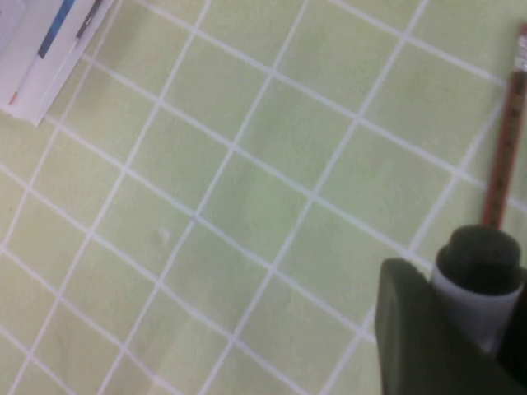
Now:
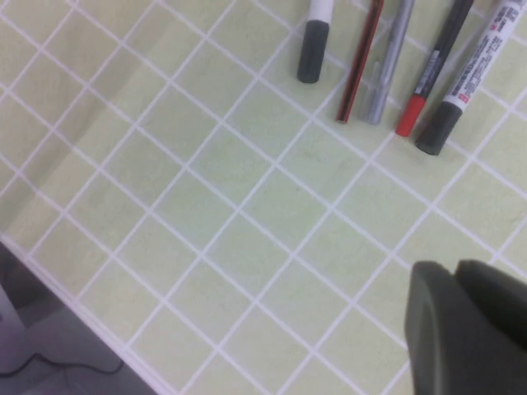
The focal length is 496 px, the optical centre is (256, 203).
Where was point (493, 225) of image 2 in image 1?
out of view
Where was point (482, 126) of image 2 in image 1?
out of view
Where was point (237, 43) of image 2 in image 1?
[280, 348]
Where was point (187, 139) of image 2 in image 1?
out of view
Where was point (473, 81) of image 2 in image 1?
out of view
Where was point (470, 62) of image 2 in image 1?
out of view
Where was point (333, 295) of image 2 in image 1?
out of view
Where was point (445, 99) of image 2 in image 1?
out of view
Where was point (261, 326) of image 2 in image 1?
out of view
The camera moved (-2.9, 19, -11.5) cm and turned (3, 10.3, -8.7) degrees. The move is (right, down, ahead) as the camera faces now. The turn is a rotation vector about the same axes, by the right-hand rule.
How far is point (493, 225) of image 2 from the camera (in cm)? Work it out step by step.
Same point in image 1: out of view, so can't triangulate
Estimated depth ≈ 30.6 cm
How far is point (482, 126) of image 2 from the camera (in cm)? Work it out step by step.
Same point in image 1: out of view, so can't triangulate
Estimated depth ≈ 31.4 cm
